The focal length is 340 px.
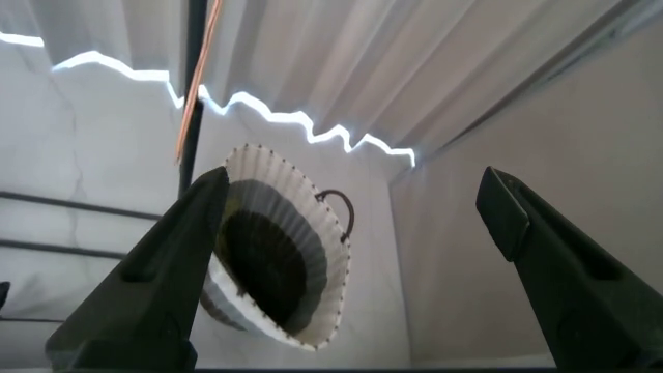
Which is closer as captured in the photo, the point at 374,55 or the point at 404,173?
the point at 374,55

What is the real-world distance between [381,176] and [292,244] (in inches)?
26.26

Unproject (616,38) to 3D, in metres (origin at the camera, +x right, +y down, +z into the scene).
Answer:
(0.798, -0.415, 0.912)

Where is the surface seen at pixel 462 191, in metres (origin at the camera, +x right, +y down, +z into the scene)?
(0.497, 0.012, 1.247)

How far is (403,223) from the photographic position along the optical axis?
57.63 inches

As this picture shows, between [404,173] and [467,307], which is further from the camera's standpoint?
[404,173]

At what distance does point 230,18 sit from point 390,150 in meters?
0.945

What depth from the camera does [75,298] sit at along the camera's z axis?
3.102ft

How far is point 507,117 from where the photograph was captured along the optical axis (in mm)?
1154

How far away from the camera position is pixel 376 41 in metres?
1.141

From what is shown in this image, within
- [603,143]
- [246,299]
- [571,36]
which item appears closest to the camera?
[246,299]

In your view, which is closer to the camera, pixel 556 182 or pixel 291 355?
pixel 556 182

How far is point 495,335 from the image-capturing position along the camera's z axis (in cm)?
100.9

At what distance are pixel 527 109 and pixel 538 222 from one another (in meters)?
1.114

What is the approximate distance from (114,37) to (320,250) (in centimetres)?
103.7

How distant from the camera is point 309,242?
1024 mm

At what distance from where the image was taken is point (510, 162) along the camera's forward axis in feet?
3.602

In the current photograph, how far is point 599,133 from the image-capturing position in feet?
2.903

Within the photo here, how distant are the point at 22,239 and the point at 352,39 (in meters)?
1.187

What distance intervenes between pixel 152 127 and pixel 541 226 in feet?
4.430

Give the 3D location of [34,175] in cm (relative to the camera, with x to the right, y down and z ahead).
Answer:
(-92.3, -3.9, 102.9)

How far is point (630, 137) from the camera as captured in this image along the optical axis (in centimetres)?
82.2

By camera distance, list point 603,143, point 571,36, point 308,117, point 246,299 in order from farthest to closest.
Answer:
point 308,117, point 571,36, point 603,143, point 246,299
